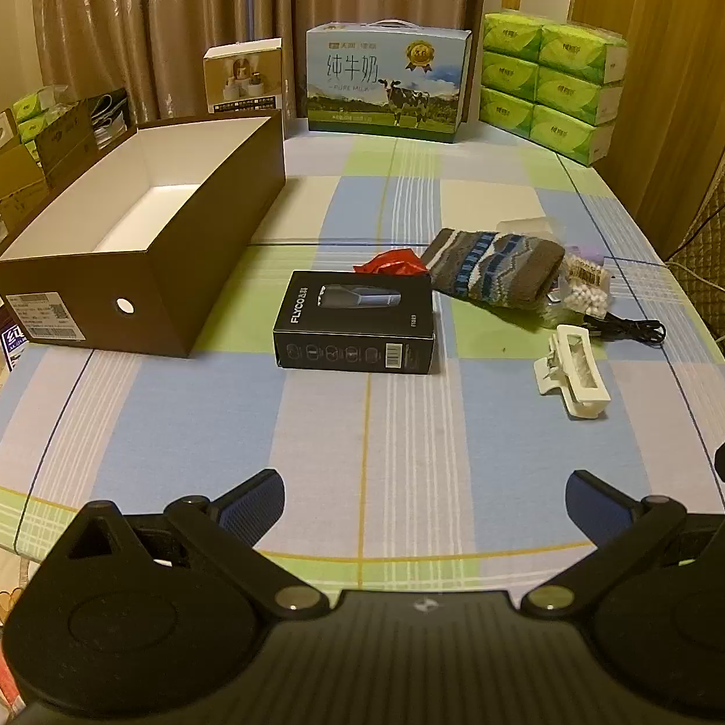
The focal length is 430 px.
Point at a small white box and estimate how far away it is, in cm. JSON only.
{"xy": [242, 76], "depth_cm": 54.2}
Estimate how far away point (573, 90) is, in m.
0.607
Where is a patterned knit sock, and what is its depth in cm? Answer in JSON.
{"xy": [495, 269], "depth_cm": 40.0}
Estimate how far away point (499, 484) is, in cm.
29.8
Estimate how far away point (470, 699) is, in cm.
4.0
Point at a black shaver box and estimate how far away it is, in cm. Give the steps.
Pixel: (355, 319)
Endpoints: (274, 325), (434, 320)
Size in pixels = √((434 − 274)² + (325 − 320)²) = 160 px
Physical size ≈ 12.6 cm
Distance = focal length × physical size ÷ size in pixels = 430 × 12.6 ÷ 160 = 33.9 cm
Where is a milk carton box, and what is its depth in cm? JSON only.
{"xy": [388, 80], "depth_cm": 61.0}
